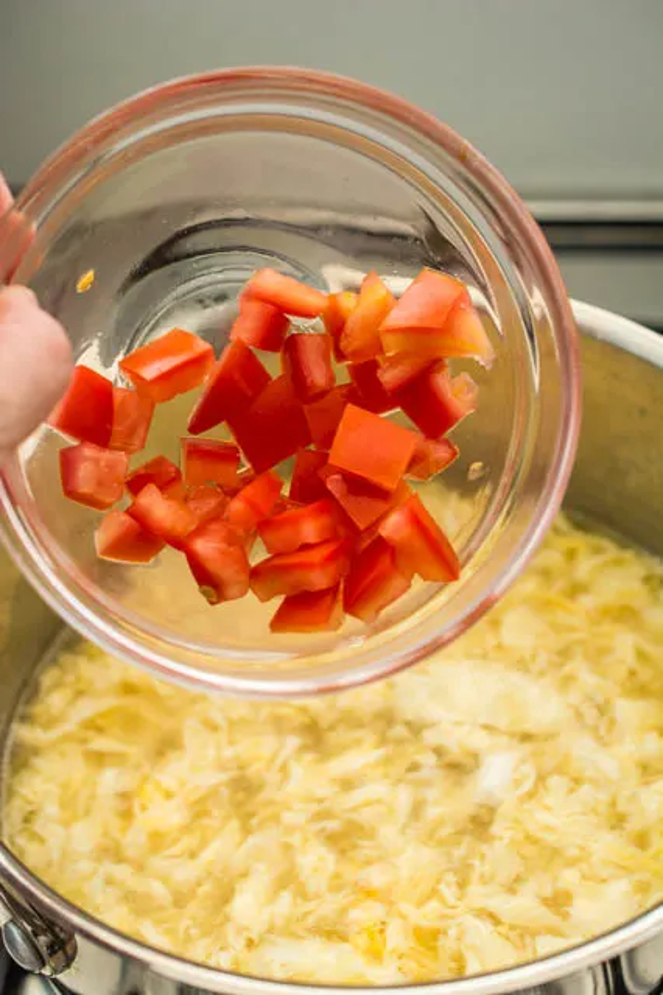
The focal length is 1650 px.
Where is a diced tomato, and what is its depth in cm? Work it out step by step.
Location: (301, 570)
Opposite edges: (251, 586), (347, 555)
Apparent span = sqrt((347 - 251)**2 + (586 - 555)**2) = 101 px
Actual span ~ 1.9 cm
Depth = focal length * actual span / apparent span = 1650 * 1.9 / 101 = 31.0 cm
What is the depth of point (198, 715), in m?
0.400
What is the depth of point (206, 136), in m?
0.337
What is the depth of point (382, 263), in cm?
35.3
